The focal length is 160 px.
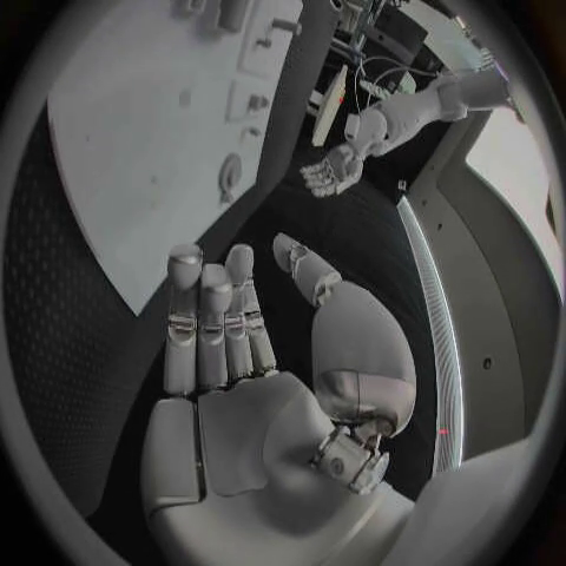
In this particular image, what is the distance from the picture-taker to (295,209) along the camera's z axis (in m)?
1.197

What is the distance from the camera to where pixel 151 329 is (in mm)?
233

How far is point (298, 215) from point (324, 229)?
0.228 meters

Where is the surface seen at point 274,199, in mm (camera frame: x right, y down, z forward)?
(-39, -517, 1169)

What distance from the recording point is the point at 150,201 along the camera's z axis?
0.445 feet

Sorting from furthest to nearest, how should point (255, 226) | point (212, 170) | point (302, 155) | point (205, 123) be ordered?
point (302, 155), point (255, 226), point (212, 170), point (205, 123)

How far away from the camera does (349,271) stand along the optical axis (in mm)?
1076

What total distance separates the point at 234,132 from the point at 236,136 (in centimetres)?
1.2

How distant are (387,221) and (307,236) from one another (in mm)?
1523

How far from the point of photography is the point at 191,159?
0.548ft

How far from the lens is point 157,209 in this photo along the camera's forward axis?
0.498ft

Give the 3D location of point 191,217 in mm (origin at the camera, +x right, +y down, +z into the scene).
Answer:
(-146, -86, 230)

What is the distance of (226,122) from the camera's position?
18.7 cm

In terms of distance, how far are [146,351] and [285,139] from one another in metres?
0.672

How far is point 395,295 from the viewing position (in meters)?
1.142

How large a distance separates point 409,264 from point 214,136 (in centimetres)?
212.0

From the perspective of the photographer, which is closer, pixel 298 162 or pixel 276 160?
pixel 276 160

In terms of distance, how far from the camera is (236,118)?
201mm

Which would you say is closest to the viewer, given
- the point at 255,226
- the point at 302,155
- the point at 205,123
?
the point at 205,123

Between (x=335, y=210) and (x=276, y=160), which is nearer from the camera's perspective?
(x=276, y=160)

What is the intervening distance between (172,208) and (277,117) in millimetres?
356

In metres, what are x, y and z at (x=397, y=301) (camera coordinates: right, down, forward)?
(1.015, 0.131, 1.119)
